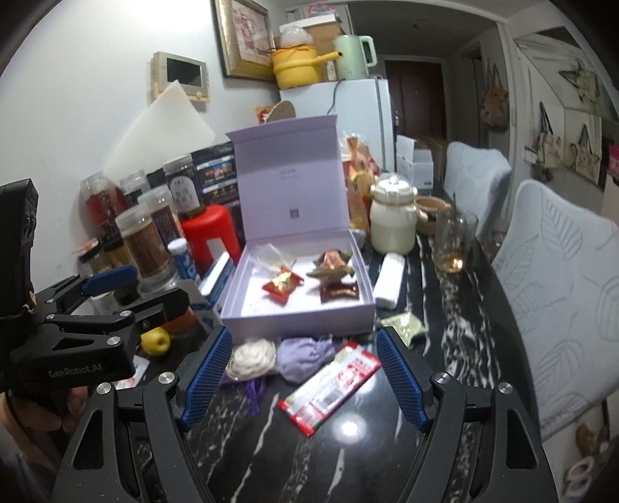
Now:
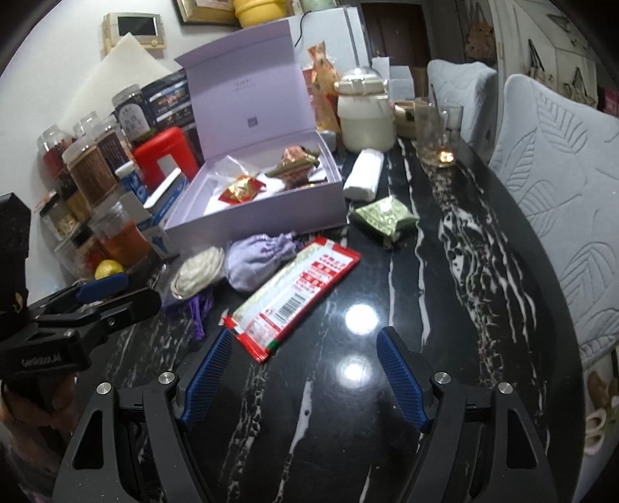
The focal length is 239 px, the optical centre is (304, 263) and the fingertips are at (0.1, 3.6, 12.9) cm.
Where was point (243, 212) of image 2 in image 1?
[294, 318]
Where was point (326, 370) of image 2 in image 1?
[355, 441]
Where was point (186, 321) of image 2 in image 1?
[241, 398]
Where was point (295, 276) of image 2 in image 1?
[334, 375]
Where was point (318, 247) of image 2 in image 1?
[351, 351]
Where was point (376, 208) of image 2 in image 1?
[397, 322]
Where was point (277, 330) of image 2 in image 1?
[321, 414]
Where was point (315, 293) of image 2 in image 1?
[349, 389]
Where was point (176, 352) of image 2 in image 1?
[233, 422]
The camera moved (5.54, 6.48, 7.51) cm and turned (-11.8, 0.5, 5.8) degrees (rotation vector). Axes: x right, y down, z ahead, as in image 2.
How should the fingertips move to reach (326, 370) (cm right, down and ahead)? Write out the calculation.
Same point in image 1: (355, 441)
Lens distortion: too large to triangulate
Estimated depth ≈ 16.8 cm
Right of the camera ≈ 1.7 cm
Down from the camera ≈ 8.1 cm
Offset = (right, down, depth) − fingertips = (1.7, 8.1, 16.8) − (0.1, 3.6, 12.9) = (1.6, 4.5, 3.9) cm
Between the fingers? no
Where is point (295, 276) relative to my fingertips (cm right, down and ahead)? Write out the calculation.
Same point in image 1: (334, 375)
Lens distortion: too large to triangulate
Estimated depth ≈ 22.4 cm
Right of the camera = (x − centre x) × depth ÷ focal length = (295 − 304) × 22.4 ÷ 239 = -0.8 cm
Down from the camera = (y − centre y) × depth ÷ focal length = (276 − 263) × 22.4 ÷ 239 = 1.2 cm
Offset = (right, down, depth) − fingertips = (-0.8, 1.2, 22.4) − (0.1, 3.6, 12.9) = (-0.9, -2.4, 9.5) cm
Between the fingers? no
